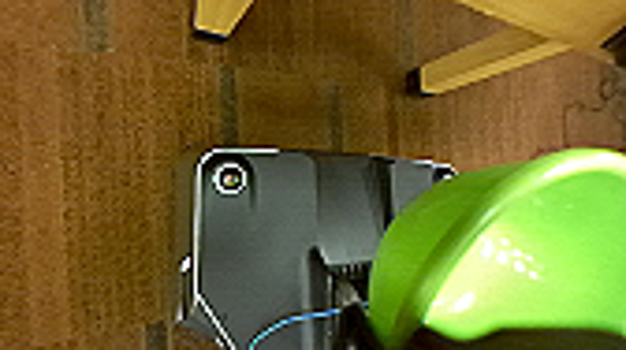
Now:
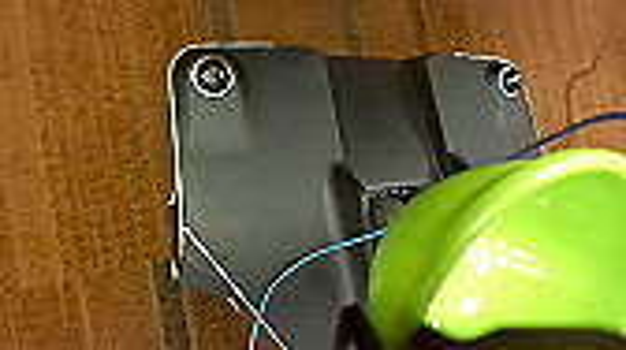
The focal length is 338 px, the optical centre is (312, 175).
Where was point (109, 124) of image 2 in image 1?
[124, 206]
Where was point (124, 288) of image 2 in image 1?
[120, 345]
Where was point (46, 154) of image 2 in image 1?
[67, 231]
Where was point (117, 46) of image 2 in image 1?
[138, 138]
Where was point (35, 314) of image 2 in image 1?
out of view
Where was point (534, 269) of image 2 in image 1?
moved
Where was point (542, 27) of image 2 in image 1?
[490, 131]
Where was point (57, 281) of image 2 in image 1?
[63, 340]
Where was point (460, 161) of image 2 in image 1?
hidden
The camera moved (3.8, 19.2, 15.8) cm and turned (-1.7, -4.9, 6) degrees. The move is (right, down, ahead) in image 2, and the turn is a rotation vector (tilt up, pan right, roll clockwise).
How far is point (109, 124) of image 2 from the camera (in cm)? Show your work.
Match in image 1: (124, 206)
Lens distortion: small
Without the rotation = (124, 206) rotated by (1.7, 4.9, -6) degrees = (164, 212)
Shift in y = 212 − 124 = 88 px
Pixels from centre = 212 − 175 = 37 px
Depth = (focal length × move down − pixels from centre × move ahead) ÷ shift = (338 × 19.2 − 37 × 15.8) ÷ 88 = (6489.6 − 584.6) ÷ 88 = 5905 ÷ 88 = 67.1 cm
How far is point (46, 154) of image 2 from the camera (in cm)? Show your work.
Match in image 1: (67, 231)
Lens distortion: small
Without the rotation = (67, 231) rotated by (1.7, 4.9, -6) degrees = (116, 240)
Shift in y = 240 − 154 = 86 px
Pixels from centre = 240 − 175 = 65 px
Depth = (focal length × move down − pixels from centre × move ahead) ÷ shift = (338 × 19.2 − 65 × 15.8) ÷ 86 = (6489.6 − 1027) ÷ 86 = 5462.6 ÷ 86 = 63.5 cm
